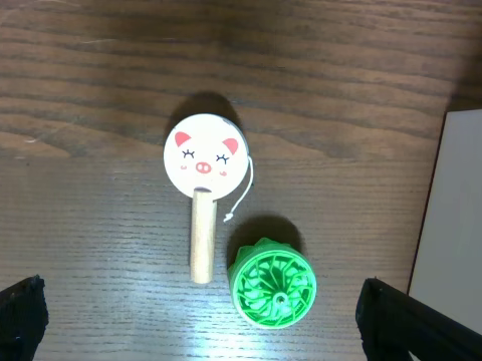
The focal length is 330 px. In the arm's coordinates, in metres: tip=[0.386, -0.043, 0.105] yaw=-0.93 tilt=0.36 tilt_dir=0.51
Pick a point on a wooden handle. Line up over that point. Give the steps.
Wooden handle: at (205, 205)
Spot straight below the gripper: (187, 215)
Error right in the picture: about 0.010 m
Error up in the picture: about 0.010 m
Picture right, in the arm's axes = (cos(yaw), sin(yaw)) = (cos(-0.93), sin(-0.93)) = (0.598, -0.802)
Picture up, in the arm's axes = (-sin(yaw), cos(yaw)) = (0.802, 0.598)
Move = error right * picture right + error up * picture up = 0.010 * (0.598, -0.802) + 0.010 * (0.802, 0.598) = (0.014, -0.002) m
New position = tip + move = (0.386, -0.043) + (0.014, -0.002) = (0.400, -0.045) m
Length of the move = sqrt(0.014^2 + (-0.002)^2) = 0.014 m
Lined up before moving (within 0.02 m)? 0.014 < 0.02, so yes
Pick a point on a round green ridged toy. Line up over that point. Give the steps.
Round green ridged toy: at (271, 276)
Spot straight below the gripper: (187, 215)
Error right in the picture: about 0.049 m
Error up in the picture: about -0.031 m
Picture right, in the arm's axes = (cos(yaw), sin(yaw)) = (cos(-0.93), sin(-0.93)) = (0.598, -0.802)
Picture up, in the arm's axes = (-sin(yaw), cos(yaw)) = (0.802, 0.598)
Move = error right * picture right + error up * picture up = 0.049 * (0.598, -0.802) + (-0.031) * (0.802, 0.598) = (0.004, -0.058) m
New position = tip + move = (0.386, -0.043) + (0.004, -0.058) = (0.390, -0.101) m
Length of the move = sqrt(0.004^2 + (-0.058)^2) = 0.058 m
Lined up before moving (within 0.02 m)? 0.058 >= 0.02, so no
